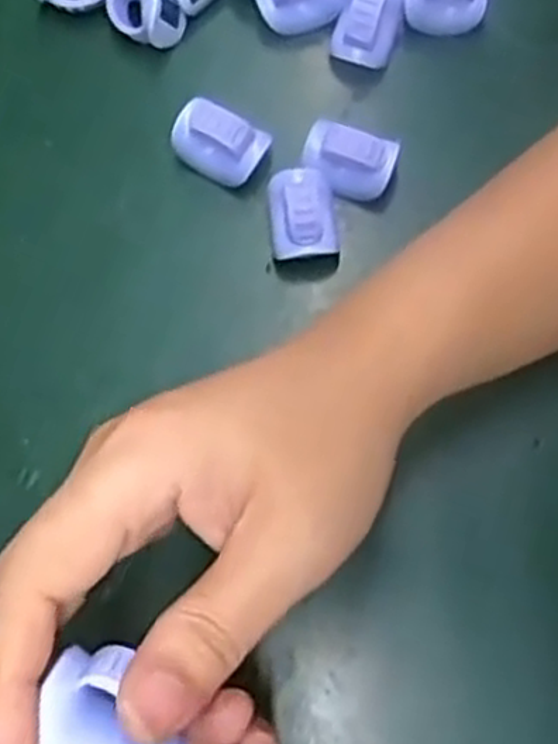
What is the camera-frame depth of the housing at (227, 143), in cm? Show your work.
Edges: (176, 118), (257, 168)
Physical size across the view: about 4.4 cm
Size in pixels = sqrt((257 - 176)^2 + (168 - 118)^2) = 95 px
Focal length: about 970 px
Depth = focal length * physical size / size in pixels = 970 * 4.4 / 95 = 44.9 cm
